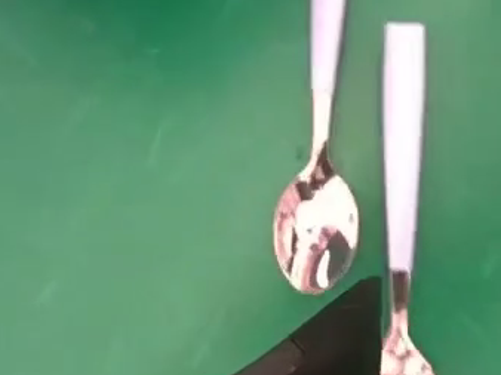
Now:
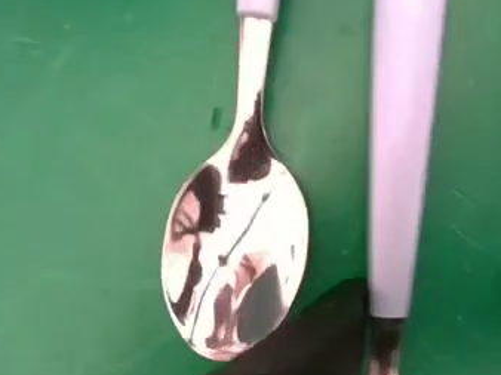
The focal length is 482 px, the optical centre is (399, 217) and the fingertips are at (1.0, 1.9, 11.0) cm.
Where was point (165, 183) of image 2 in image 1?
[270, 190]
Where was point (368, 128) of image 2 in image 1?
[383, 158]
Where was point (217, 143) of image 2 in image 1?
[301, 166]
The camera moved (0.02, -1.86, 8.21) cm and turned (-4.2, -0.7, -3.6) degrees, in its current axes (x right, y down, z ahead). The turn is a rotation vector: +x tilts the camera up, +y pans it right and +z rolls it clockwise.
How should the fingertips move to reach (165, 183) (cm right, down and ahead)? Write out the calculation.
Match in image 1: (270, 190)
Lens distortion: small
Corrected for the turn = (270, 190) rotated by (4.2, 0.7, 3.6) degrees = (278, 147)
Disparity in x = 278 - 165 = 113 px
Pixels from centre = 278 - 399 = -121 px
Depth = (focal length · move right - pixels from centre · move ahead) / disparity = (482 · 0.02 - (-121) · 8.21) / 113 = (9.64 - (-993.41)) / 113 = 1003.05 / 113 = 8.9 cm
Right of the camera = (x - centre x) · depth / focal length = (165 - 399) · 8.9 / 482 = -4.3 cm
Down from the camera = (y - centre y) · depth / focal length = (183 - 217) · 8.9 / 482 = -0.6 cm
Offset = (right, down, depth) - fingertips = (-4.3, -0.6, 8.9) - (1.0, 1.9, 11.0) = (-5.3, -2.5, -2.1) cm
Between the fingers? no
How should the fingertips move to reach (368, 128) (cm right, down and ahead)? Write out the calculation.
Match in image 1: (383, 158)
Lens distortion: too large to triangulate
Depth by eye ≈ 9.3 cm
Right of the camera = (x - centre x) · depth / focal length = (368 - 399) · 9.3 / 482 = -0.6 cm
Down from the camera = (y - centre y) · depth / focal length = (128 - 217) · 9.3 / 482 = -1.7 cm
Offset = (right, down, depth) - fingertips = (-0.6, -1.7, 9.3) - (1.0, 1.9, 11.0) = (-1.6, -3.6, -1.7) cm
Between the fingers? no
